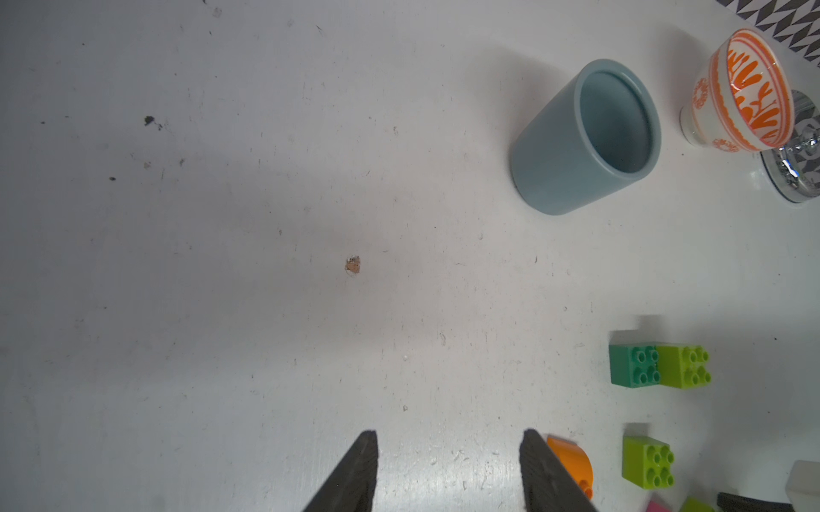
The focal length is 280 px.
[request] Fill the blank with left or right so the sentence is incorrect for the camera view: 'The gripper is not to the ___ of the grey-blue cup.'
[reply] left
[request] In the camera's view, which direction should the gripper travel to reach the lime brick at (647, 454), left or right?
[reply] right
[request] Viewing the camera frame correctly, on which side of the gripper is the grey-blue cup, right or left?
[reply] right
